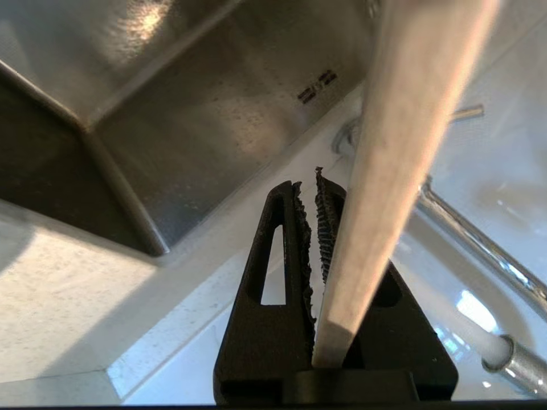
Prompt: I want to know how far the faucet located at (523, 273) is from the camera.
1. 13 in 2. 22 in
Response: 1.

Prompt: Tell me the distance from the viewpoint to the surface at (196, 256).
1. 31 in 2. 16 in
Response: 2.

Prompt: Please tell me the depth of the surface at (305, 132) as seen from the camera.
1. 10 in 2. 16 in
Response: 2.

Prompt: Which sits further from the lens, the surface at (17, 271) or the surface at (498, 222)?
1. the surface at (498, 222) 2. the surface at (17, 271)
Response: 1.

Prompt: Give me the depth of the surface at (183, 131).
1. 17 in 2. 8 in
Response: 1.

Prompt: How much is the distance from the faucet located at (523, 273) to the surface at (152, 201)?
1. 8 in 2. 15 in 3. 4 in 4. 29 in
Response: 2.

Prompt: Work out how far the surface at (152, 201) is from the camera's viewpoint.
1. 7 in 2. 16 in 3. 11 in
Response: 2.

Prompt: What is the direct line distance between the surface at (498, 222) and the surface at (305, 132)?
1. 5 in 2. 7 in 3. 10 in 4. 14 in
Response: 3.

